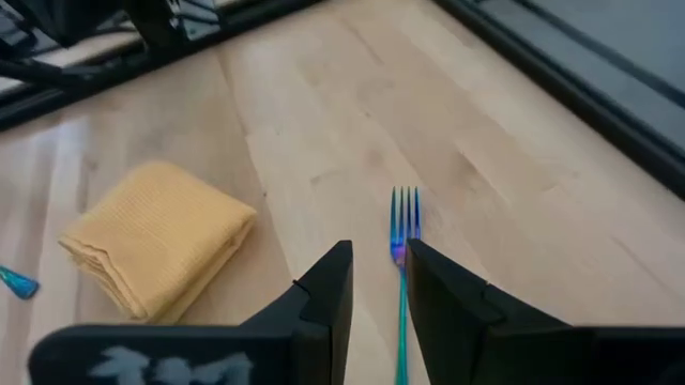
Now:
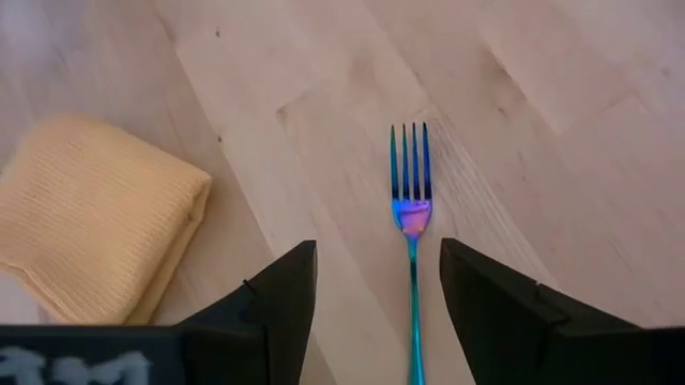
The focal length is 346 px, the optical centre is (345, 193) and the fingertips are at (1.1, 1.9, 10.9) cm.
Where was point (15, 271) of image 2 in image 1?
[97, 254]
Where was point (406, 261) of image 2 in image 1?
[398, 289]
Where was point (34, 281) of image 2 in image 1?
[109, 263]
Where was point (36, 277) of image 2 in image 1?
[114, 258]
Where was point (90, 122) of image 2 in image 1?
[176, 169]
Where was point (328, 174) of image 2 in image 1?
[342, 222]
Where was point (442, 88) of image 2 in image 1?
[430, 172]
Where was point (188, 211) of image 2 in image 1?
[234, 234]
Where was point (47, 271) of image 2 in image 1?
[121, 257]
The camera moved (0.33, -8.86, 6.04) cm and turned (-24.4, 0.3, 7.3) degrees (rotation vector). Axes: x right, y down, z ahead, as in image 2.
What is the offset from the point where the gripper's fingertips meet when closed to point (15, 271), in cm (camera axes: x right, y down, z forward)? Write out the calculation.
Match in image 1: (97, 254)
Lens distortion: small
Corrected for the turn = (97, 254) rotated by (24.4, -0.3, -7.3) degrees = (95, 136)
Disparity in y = 136 - 271 = -135 px
Pixels from centre = 136 - 193 = -57 px
Depth = (focal length * move down - pixels from centre * move ahead) / disparity = (346 * (-8.86) - (-57) * 6.04) / (-135) = (-3065.56 - (-344.28)) / (-135) = -2721.28 / (-135) = 20.2 cm
Right of the camera: about -19.6 cm
Down from the camera: about 4.6 cm
Offset = (right, down, depth) - fingertips = (-19.6, 4.6, 20.2) - (1.1, 1.9, 10.9) = (-20.7, 2.7, 9.3) cm
Is that point where the fingertips would close? no
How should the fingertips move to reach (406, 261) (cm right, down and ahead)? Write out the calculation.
Match in image 1: (398, 289)
Lens distortion: small
Corrected for the turn = (398, 289) rotated by (24.4, -0.3, -7.3) degrees = (397, 132)
Disparity in y = 132 - 261 = -129 px
Pixels from centre = 132 - 193 = -61 px
Depth = (focal length * move down - pixels from centre * move ahead) / disparity = (346 * (-8.86) - (-61) * 6.04) / (-129) = (-3065.56 - (-368.44)) / (-129) = -2697.12 / (-129) = 20.9 cm
Right of the camera = (x - centre x) * depth / focal length = (406 - 345) * 20.9 / 346 = 3.7 cm
Down from the camera = (y - centre y) * depth / focal length = (261 - 193) * 20.9 / 346 = 4.1 cm
Offset = (right, down, depth) - fingertips = (3.7, 4.1, 20.9) - (1.1, 1.9, 10.9) = (2.6, 2.2, 10.0) cm
Is that point where the fingertips would close? no
